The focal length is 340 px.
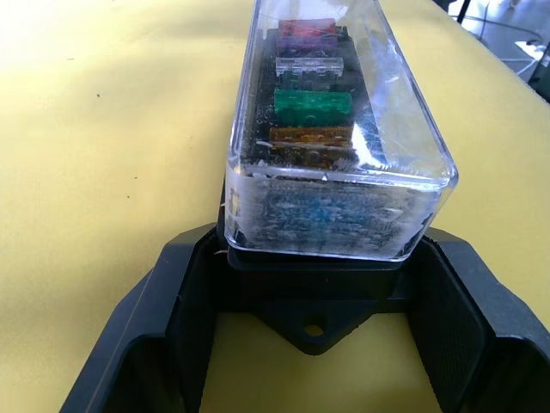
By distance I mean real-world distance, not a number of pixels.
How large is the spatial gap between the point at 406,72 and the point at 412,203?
45mm

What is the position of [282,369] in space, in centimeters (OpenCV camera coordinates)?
(0.2, 3.9, 8.2)

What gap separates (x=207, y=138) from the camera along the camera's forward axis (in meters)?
0.14

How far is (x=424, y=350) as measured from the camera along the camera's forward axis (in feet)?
0.26

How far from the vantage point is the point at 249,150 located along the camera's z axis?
0.06m

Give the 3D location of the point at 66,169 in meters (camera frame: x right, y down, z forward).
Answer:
(-0.079, -0.014, 0.126)

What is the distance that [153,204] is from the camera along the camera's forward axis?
0.374 feet

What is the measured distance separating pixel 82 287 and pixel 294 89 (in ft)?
0.26

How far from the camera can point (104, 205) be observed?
0.11 metres

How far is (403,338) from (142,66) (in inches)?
6.99

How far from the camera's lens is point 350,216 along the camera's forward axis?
0.06 meters

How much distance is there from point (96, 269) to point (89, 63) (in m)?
0.14

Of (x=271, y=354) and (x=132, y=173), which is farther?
(x=132, y=173)

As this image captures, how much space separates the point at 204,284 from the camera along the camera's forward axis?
0.240ft

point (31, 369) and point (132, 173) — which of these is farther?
point (132, 173)

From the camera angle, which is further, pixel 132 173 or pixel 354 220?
pixel 132 173

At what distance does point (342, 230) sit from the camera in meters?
0.07

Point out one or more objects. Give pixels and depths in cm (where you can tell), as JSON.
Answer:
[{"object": "clear cover", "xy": [344, 129]}, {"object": "small fuses", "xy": [314, 105], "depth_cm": 7.7}]
